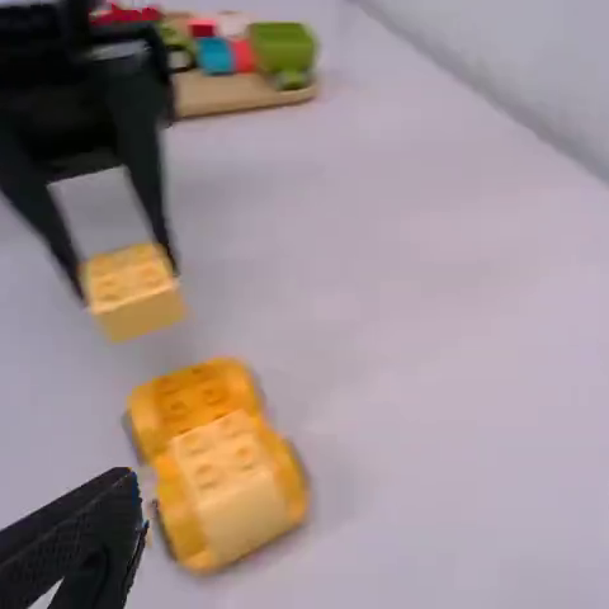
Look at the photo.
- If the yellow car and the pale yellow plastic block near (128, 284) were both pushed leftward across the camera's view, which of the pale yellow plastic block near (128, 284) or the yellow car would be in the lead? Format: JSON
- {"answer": "the pale yellow plastic block"}
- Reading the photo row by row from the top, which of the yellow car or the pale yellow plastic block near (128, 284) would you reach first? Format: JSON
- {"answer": "the pale yellow plastic block"}
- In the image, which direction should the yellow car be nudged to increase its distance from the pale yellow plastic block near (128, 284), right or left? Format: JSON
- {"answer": "right"}
